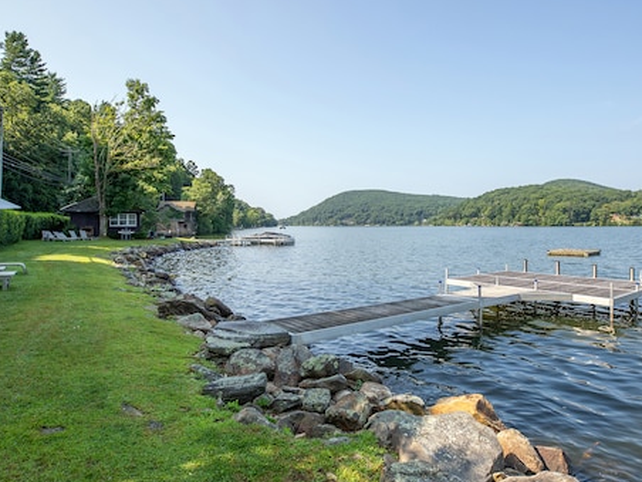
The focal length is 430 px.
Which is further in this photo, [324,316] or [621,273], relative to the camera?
[621,273]

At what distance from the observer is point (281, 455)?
15.8ft

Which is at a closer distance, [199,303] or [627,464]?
[627,464]

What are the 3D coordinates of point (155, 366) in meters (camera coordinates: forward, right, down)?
(7.48, -2.70, 2.05)

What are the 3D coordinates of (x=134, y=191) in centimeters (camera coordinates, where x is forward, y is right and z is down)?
(4518, -1866, -511)

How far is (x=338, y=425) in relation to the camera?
611 cm

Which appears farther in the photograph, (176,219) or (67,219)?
(176,219)

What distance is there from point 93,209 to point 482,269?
3985cm

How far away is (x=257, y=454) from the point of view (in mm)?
4807

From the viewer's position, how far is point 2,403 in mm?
5740

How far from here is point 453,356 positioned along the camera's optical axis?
40.4 feet

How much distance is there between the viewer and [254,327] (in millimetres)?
10600

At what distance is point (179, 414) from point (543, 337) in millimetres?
12416

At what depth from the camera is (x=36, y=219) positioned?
36.8 m

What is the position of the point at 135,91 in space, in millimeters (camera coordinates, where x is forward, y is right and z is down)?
(41704, -17252, -14106)

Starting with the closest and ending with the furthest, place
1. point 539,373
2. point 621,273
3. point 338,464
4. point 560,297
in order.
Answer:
point 338,464 → point 539,373 → point 560,297 → point 621,273

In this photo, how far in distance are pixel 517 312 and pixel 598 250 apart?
145ft

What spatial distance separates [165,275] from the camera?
2394 centimetres

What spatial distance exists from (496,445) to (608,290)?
14.5 m

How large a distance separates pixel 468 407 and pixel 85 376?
5802mm

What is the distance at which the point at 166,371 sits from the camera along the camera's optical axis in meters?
7.31

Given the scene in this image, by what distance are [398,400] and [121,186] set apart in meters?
44.8

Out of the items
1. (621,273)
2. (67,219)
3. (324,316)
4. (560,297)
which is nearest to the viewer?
(324,316)
